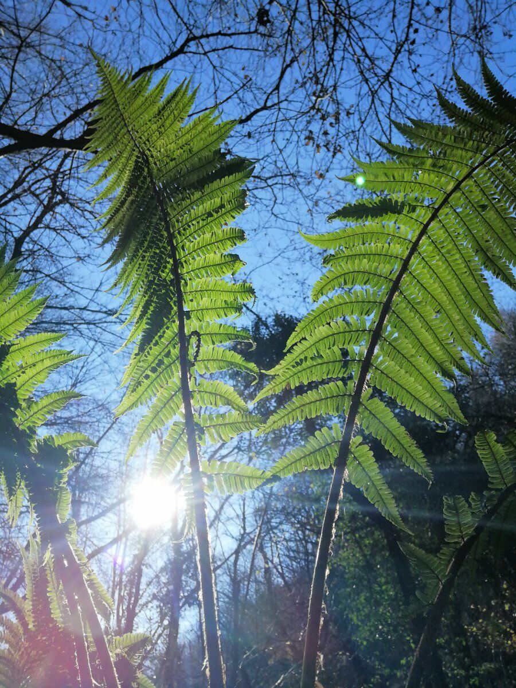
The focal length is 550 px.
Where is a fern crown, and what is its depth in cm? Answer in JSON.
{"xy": [174, 261], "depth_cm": 67.9}
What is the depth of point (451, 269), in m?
0.678
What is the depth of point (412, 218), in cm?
67.6
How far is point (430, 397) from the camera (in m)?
0.668
